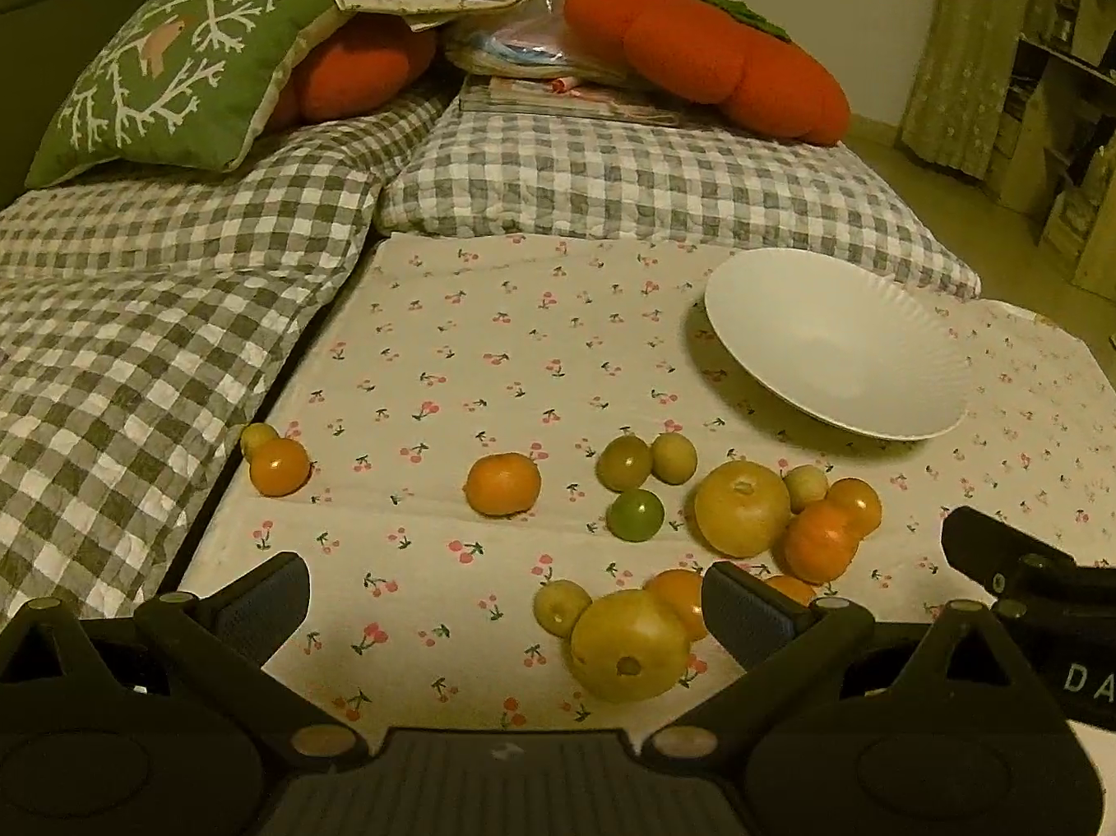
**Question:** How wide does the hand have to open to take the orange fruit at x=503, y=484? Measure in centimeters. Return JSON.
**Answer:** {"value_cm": 4.1}

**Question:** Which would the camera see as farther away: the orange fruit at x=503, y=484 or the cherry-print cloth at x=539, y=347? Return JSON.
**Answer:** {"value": "cherry-print cloth"}

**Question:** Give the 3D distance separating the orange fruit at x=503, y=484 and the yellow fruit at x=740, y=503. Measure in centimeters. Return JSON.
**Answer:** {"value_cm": 12.2}

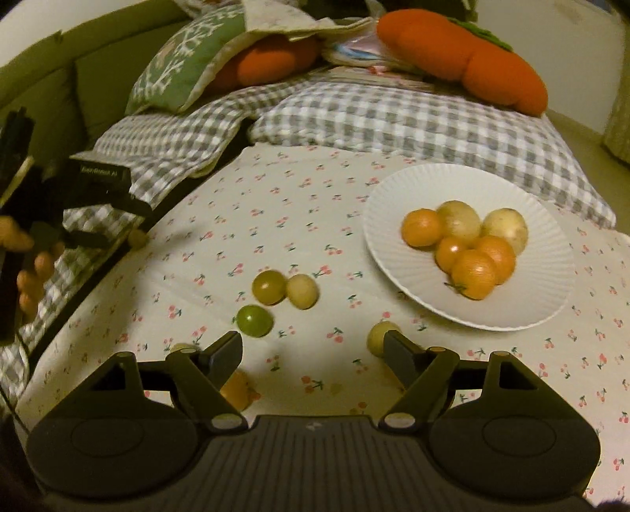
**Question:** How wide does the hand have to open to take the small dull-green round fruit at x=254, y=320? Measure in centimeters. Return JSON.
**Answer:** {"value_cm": 3.1}

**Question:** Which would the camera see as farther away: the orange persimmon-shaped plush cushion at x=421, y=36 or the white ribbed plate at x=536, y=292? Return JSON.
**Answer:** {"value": "orange persimmon-shaped plush cushion"}

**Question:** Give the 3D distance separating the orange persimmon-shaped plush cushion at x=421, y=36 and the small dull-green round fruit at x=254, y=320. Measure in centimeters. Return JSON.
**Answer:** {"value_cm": 50.1}

